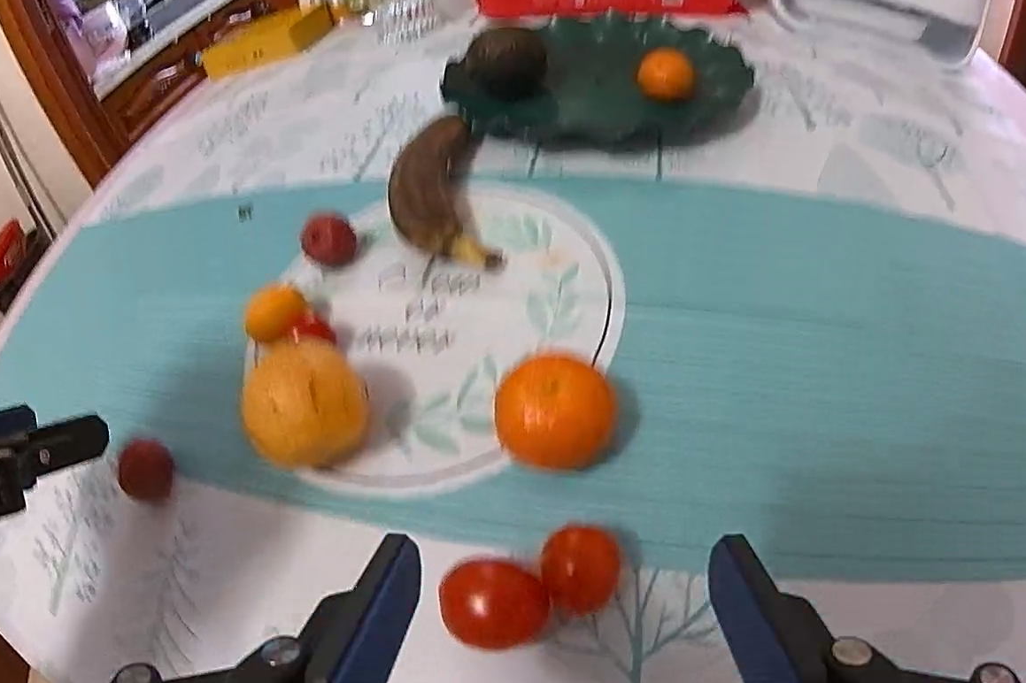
Operator: Not the length, the width: how wide is the orange @ 554,409 (cm)?
Robot: 4.4 centimetres
Operator: Checking: how far is the red tomato @ 496,604 from my camera right now (cm)?
Robot: 16.1 centimetres
Operator: Estimate depth: the orange @ 554,409. Measure in cm.
Robot: 18.9 centimetres
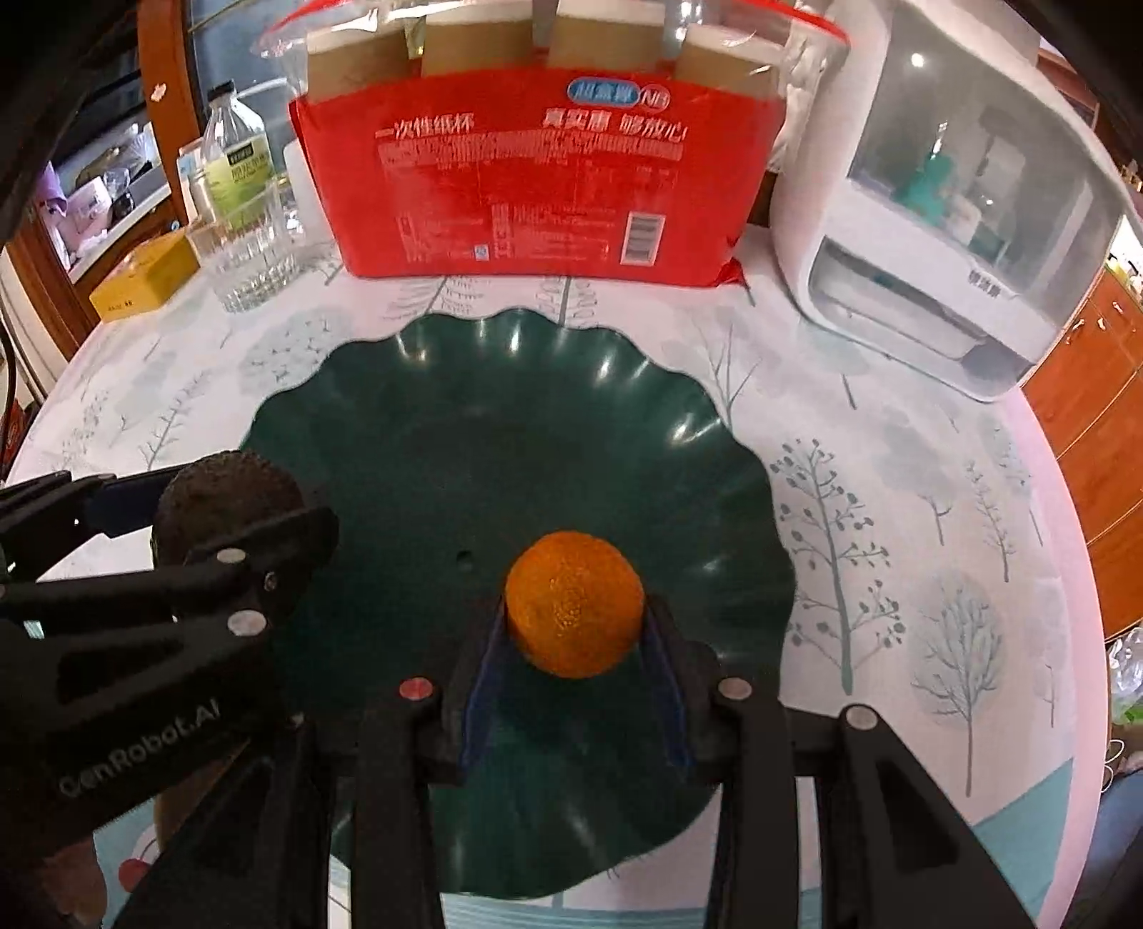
Operator: Checking: how far is the white appliance @ 886,201 from my camera right now (cm)?
Robot: 16.0 centimetres
Operator: Estimate depth: the orange @ 573,594. Measure in cm.
Robot: 10.1 centimetres
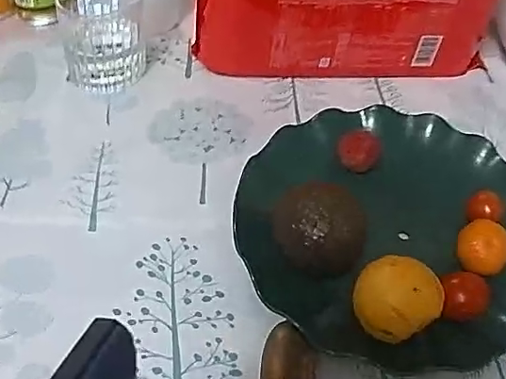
Operator: Checking: how far is the brown avocado @ 318,224 from my camera right now (cm)?
Robot: 35.6 centimetres
